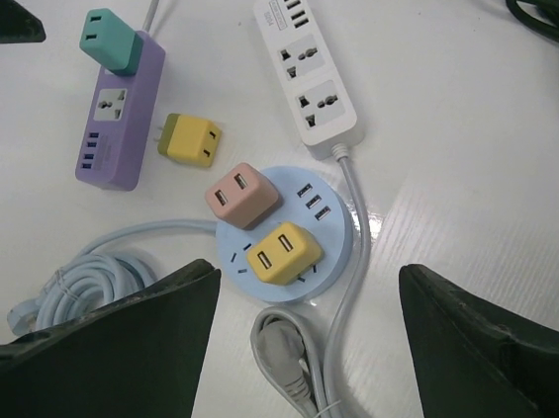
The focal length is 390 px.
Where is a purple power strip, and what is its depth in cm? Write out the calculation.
Position in the image: (122, 109)
Edges: (92, 102), (150, 116)
Size in pixels = sqrt((150 - 92)**2 + (116 - 102)**2) = 60 px
Actual size ~ 5.5 cm
Distance = focal length * actual size / size in pixels = 390 * 5.5 / 60 = 35.8 cm
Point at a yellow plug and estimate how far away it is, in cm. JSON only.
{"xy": [289, 250], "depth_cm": 25.0}
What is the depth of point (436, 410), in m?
0.11
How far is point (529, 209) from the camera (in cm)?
28.3
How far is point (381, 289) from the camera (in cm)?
30.0
